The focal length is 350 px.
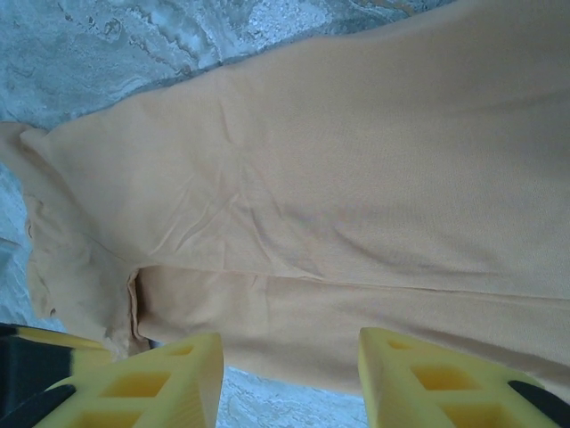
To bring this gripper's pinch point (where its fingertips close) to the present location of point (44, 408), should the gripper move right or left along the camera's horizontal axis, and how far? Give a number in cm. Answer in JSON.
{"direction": "left", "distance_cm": 4.2}

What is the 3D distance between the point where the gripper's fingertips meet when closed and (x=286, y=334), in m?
0.134

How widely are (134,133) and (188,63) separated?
76mm

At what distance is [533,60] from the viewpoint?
0.134m

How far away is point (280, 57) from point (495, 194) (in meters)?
0.129

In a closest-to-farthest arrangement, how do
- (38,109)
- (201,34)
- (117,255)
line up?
(201,34)
(117,255)
(38,109)

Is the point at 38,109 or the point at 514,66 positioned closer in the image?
the point at 514,66

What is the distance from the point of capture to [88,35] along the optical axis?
0.922 ft

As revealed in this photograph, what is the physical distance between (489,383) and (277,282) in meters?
0.162

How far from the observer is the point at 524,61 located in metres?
0.135

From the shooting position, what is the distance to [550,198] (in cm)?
13.8

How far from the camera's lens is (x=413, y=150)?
163mm

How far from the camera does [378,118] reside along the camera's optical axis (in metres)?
0.168

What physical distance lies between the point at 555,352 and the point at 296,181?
0.143 meters

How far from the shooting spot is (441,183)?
0.159m

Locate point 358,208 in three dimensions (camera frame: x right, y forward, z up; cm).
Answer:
(3.8, 18.2, 0.3)

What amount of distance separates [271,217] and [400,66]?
0.352ft

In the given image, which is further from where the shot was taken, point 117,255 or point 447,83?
point 117,255

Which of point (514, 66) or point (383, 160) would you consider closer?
point (514, 66)

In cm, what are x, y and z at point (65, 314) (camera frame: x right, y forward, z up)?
(-22.4, 34.9, -10.1)

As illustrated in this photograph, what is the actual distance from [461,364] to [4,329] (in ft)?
0.983

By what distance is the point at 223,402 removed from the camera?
0.875 ft

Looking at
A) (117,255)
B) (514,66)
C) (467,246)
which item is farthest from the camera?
(117,255)

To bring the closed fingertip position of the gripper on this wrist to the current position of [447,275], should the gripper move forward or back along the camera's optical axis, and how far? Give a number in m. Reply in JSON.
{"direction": "forward", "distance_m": 0.070}

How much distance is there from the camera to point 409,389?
0.062 m

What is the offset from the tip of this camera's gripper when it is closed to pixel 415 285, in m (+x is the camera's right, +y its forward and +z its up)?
(0.063, 0.079, 0.000)

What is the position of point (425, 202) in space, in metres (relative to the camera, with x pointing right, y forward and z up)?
(0.066, 0.163, 0.005)
